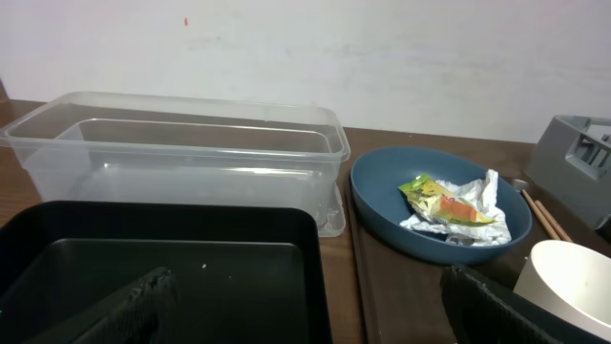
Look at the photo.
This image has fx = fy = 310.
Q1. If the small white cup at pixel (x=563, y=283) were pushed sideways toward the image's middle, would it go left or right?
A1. left

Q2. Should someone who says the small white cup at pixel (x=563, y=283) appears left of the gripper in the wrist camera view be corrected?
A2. yes

